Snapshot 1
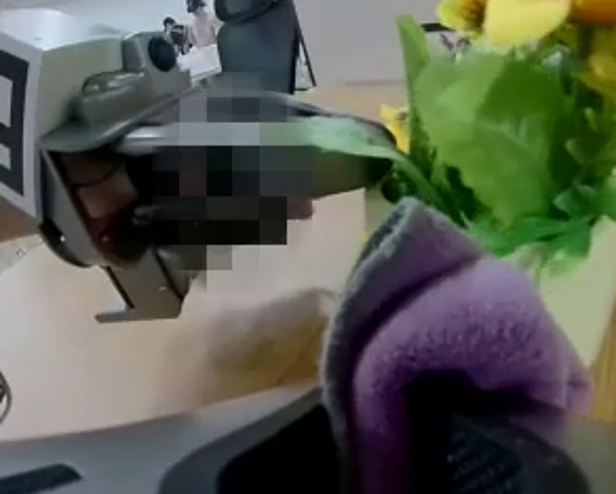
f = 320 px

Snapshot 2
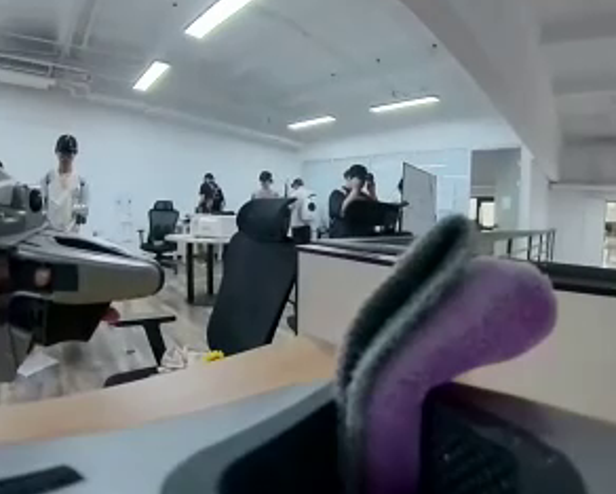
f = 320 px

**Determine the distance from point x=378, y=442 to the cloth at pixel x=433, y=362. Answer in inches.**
1.1 inches

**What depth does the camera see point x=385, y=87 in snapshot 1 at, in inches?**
22.5 inches

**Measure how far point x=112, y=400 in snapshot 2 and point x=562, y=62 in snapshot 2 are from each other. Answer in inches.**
202.8 inches

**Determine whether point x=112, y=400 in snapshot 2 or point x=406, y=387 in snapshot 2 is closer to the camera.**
point x=406, y=387 in snapshot 2

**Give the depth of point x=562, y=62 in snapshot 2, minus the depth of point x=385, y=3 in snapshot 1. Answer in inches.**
94.9 inches

